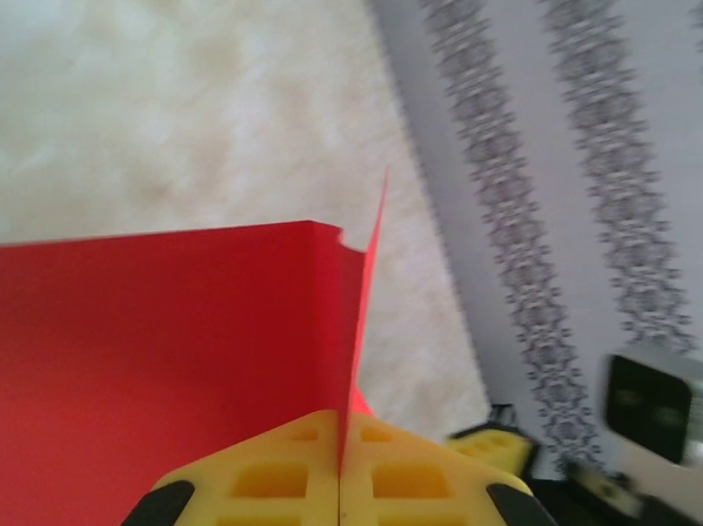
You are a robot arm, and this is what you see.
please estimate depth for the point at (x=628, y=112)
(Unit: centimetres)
53.3 cm
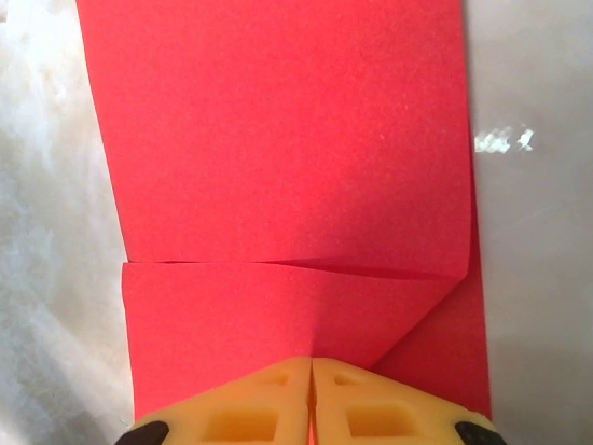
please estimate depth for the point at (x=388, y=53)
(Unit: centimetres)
6.8 cm
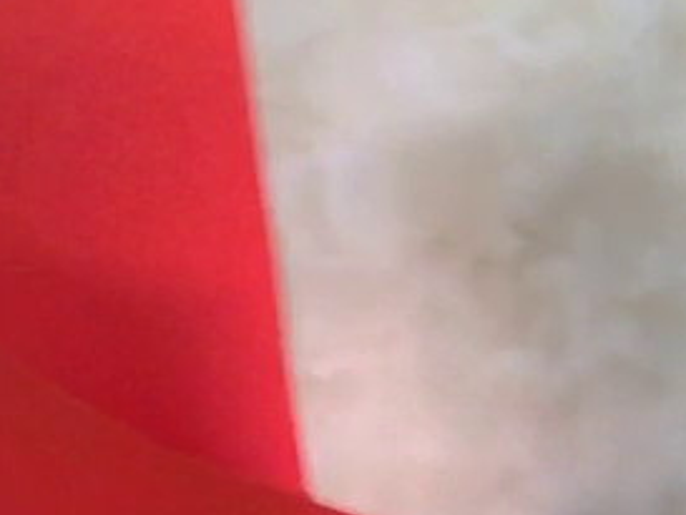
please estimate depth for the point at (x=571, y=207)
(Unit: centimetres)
18.2 cm
